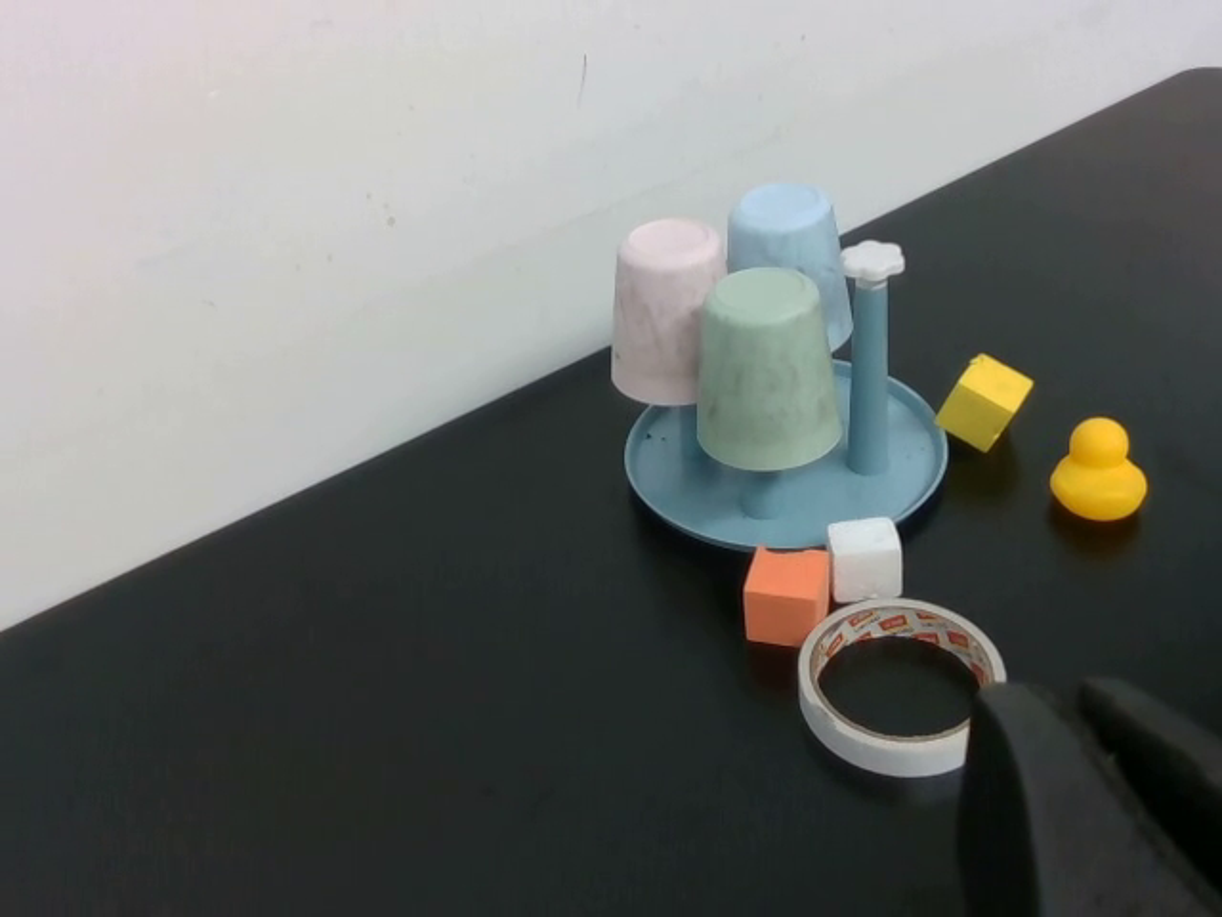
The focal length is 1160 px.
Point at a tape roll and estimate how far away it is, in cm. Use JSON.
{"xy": [898, 755], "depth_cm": 51.9}
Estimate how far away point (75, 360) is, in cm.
61.7
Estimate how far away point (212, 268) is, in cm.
64.1
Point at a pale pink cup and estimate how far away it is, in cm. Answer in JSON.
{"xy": [673, 258], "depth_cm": 64.0}
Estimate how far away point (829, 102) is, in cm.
89.2
